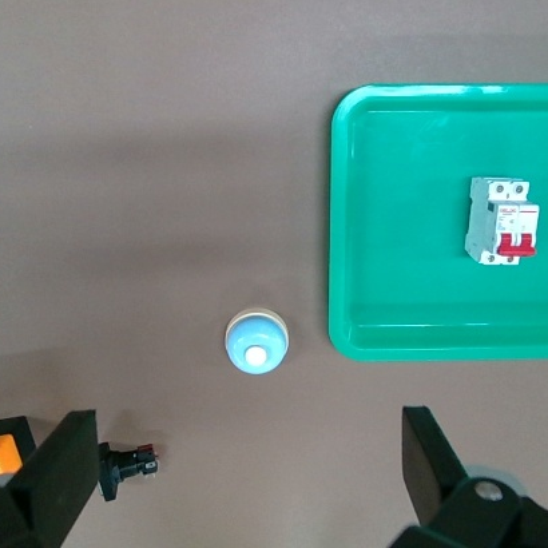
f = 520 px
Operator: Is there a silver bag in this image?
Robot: no
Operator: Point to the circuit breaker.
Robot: (500, 221)
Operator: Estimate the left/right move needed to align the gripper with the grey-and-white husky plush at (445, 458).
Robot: not in view
